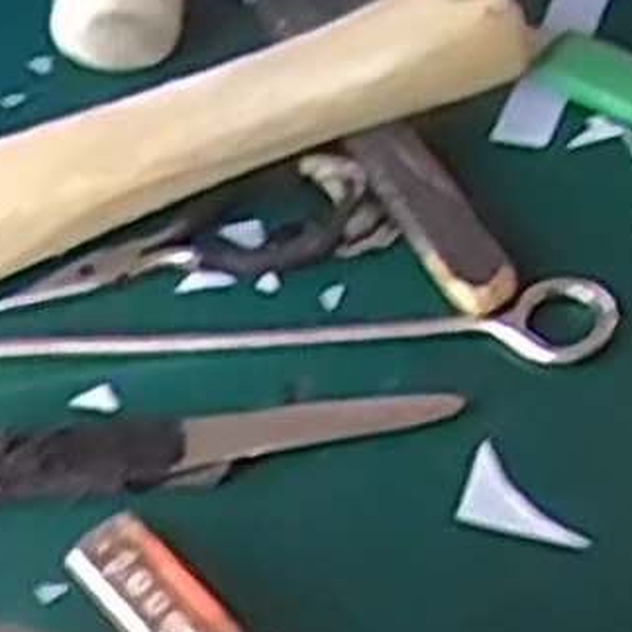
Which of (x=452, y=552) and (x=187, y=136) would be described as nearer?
(x=452, y=552)

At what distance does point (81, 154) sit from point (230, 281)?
6.5 cm

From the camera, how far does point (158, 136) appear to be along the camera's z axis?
0.527 metres

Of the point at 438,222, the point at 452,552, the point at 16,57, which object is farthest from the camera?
the point at 16,57

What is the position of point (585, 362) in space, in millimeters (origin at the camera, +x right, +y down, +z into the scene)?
(85, 14, 490)

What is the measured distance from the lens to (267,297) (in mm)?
529

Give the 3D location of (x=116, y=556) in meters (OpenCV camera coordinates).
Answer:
(-0.057, 0.069, 0.462)

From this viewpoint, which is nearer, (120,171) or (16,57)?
(120,171)

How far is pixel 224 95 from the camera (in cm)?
52.3

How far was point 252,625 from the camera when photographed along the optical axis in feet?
1.461

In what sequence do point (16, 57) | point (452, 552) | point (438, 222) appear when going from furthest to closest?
point (16, 57) → point (438, 222) → point (452, 552)

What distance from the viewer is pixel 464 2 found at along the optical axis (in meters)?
0.532

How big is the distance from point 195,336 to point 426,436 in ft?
0.289

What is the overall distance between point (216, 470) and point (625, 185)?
0.171 m

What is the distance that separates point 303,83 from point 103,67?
0.357 ft

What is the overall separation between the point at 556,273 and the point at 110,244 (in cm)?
15.3

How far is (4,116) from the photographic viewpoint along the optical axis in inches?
23.91

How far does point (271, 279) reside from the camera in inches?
20.82

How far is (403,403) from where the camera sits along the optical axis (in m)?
0.487

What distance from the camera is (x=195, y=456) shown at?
1.589 ft

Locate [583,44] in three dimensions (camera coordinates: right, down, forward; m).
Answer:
(0.098, -0.100, 0.569)

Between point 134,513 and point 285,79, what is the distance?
0.152 metres

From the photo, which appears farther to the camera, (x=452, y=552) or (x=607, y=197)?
(x=607, y=197)
